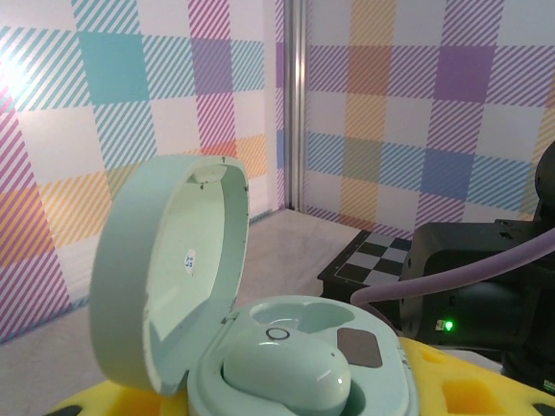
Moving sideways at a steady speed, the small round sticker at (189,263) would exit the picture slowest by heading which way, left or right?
right
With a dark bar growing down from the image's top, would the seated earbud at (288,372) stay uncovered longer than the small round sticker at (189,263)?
yes
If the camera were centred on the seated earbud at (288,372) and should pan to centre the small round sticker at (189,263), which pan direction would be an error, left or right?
right
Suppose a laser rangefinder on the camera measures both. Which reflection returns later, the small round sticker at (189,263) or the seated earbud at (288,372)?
the small round sticker
